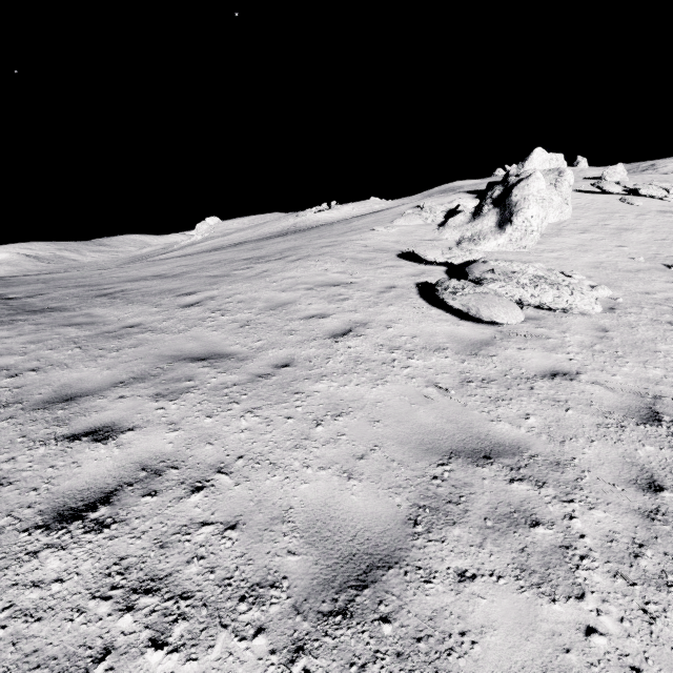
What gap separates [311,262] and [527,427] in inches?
314

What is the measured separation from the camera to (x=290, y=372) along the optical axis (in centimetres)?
473

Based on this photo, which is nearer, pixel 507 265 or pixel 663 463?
pixel 663 463

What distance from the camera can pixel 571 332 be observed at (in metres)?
6.05

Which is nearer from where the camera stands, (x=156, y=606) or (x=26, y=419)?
(x=156, y=606)

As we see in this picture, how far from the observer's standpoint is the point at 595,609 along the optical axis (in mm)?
2082

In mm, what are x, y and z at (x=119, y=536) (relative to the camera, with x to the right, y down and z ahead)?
(-1589, 1466, 2463)

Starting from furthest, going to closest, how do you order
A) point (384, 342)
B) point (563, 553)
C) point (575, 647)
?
1. point (384, 342)
2. point (563, 553)
3. point (575, 647)

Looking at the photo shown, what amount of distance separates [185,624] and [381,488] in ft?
5.30

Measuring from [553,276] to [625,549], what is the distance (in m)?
6.82

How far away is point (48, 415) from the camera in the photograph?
3.90 meters

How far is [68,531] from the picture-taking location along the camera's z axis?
250 cm

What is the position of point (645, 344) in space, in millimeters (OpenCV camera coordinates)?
(5252, 134, 5727)

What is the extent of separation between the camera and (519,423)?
148 inches

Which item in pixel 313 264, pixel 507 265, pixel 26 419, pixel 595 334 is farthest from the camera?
pixel 313 264

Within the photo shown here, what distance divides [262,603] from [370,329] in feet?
14.5

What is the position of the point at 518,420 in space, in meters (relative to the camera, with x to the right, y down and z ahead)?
(2.06, 0.95, 3.81)

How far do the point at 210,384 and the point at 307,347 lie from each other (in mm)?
1629

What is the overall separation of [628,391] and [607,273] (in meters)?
7.10

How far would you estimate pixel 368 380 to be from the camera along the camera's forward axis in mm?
4551

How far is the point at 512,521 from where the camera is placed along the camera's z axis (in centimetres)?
263

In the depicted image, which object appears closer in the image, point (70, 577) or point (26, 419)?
point (70, 577)

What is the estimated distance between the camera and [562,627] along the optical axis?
1.99 meters
